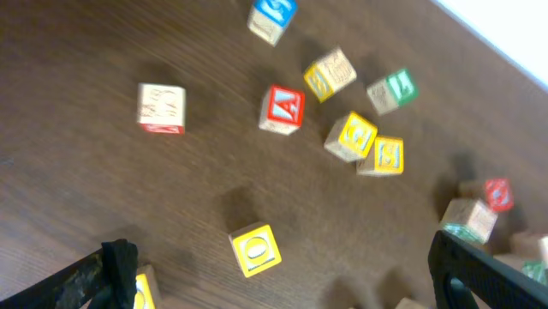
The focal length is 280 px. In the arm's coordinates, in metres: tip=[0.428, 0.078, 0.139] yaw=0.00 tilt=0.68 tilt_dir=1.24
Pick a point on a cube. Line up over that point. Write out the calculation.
Cube: at (330, 74)
Spot straight below the gripper: (227, 225)
Error right in the picture ≈ 0.082 m
Error up in the picture ≈ 0.134 m
Picture right, in the arm's axes = (cos(yaw), sin(yaw)) = (cos(0.00), sin(0.00)) = (1.000, 0.000)
Picture up, in the arm's axes = (-sin(yaw), cos(yaw)) = (0.000, 1.000)
Move = error right * picture right + error up * picture up = 0.082 * (1.000, 0.000) + 0.134 * (0.000, 1.000) = (0.082, 0.134) m
Goal = tip + move = (0.428, 0.078) + (0.082, 0.134) = (0.510, 0.212) m
Distance to move = sqrt(0.082^2 + 0.134^2) = 0.157 m
Already lined up (within 0.02 m)? 0.157 >= 0.02, so no
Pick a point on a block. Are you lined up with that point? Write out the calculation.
Block: at (163, 99)
Spot straight below the gripper: (227, 225)
Error right in the picture ≈ -0.056 m
Error up in the picture ≈ 0.094 m
Picture right, in the arm's axes = (cos(yaw), sin(yaw)) = (cos(0.00), sin(0.00)) = (1.000, 0.000)
Picture up, in the arm's axes = (-sin(yaw), cos(yaw)) = (0.000, 1.000)
Move = error right * picture right + error up * picture up = -0.056 * (1.000, 0.000) + 0.094 * (0.000, 1.000) = (-0.056, 0.094) m
Goal = tip + move = (0.428, 0.078) + (-0.056, 0.094) = (0.372, 0.172) m
Distance to move = sqrt((-0.056)^2 + 0.094^2) = 0.109 m
Lined up (within 0.02 m)? 0.109 >= 0.02, so no
